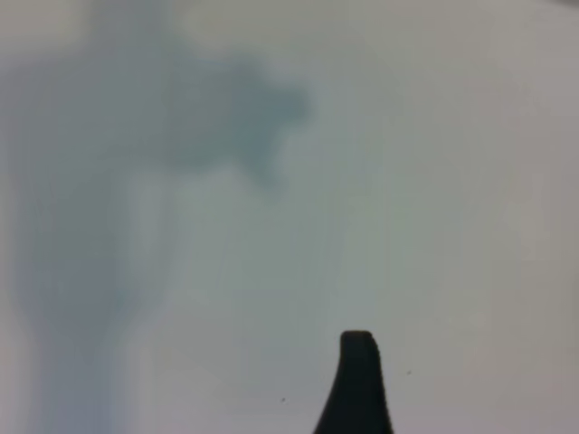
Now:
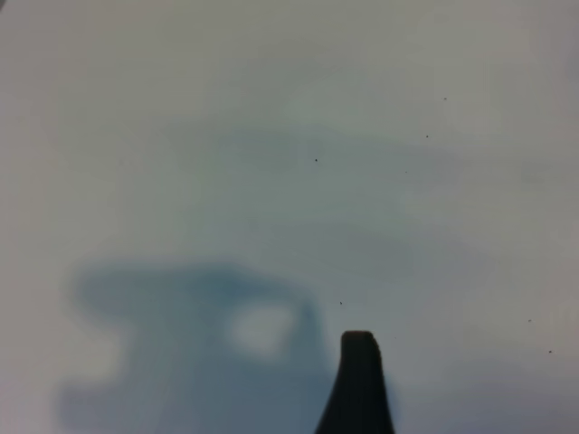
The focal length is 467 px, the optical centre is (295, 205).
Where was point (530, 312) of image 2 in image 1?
out of view
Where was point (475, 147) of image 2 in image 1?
out of view
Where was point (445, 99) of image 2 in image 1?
[417, 387]
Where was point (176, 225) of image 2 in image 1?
out of view
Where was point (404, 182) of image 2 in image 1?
out of view
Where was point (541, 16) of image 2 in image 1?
[542, 276]
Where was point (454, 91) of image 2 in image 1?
[428, 378]
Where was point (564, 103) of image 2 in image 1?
[536, 394]
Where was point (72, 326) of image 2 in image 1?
out of view
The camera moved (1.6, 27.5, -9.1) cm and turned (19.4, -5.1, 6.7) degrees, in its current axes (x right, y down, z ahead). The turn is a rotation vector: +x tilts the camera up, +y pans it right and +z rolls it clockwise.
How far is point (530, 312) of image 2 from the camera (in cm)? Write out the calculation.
Match in image 1: out of view, so can't triangulate
Depth by eye: about 28.0 cm
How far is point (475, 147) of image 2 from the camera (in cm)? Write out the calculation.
Match in image 1: out of view, so can't triangulate
Depth by eye: about 31.8 cm
